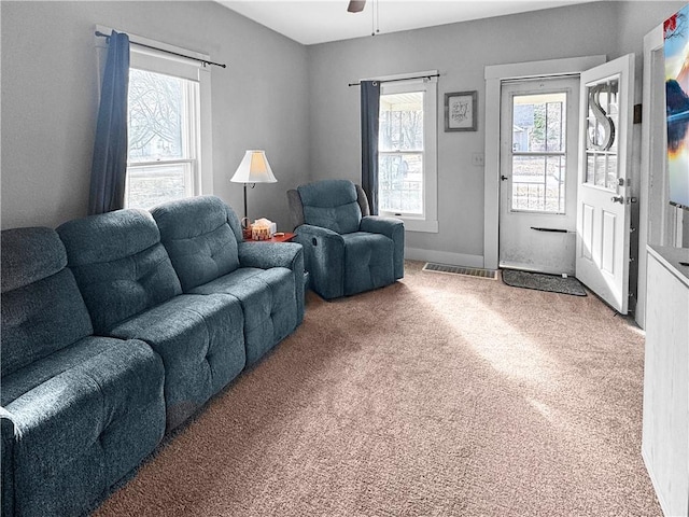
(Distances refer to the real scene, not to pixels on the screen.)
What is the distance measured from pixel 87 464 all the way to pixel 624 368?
276cm

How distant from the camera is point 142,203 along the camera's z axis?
3613mm

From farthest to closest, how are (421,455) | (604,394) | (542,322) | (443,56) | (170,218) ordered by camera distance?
(443,56), (542,322), (170,218), (604,394), (421,455)

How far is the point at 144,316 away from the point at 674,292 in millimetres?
2250

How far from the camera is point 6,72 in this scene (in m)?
2.57

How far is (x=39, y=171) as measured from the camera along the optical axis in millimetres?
2789

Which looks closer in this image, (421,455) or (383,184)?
(421,455)

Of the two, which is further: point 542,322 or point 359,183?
point 359,183

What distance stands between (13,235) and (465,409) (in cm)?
227

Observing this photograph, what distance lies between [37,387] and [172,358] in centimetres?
54

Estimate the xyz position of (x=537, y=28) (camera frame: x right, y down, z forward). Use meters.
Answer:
(1.82, -2.16, 4.69)

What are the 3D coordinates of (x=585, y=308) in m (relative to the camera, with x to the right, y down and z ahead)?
(1.92, 0.40, 3.97)

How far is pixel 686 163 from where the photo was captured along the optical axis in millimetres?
2268

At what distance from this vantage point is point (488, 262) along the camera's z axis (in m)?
5.25

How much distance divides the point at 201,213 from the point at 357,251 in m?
1.48

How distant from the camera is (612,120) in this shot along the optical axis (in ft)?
12.9

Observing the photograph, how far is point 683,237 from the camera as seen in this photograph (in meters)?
3.15

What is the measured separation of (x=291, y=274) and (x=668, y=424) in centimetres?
230

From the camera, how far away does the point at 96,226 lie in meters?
2.62

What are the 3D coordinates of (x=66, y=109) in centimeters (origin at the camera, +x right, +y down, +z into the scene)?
(-163, -88, 293)

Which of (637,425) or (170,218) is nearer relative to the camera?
(637,425)

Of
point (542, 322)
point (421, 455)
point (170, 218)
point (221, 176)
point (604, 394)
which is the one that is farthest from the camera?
point (221, 176)

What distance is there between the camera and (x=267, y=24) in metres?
4.82
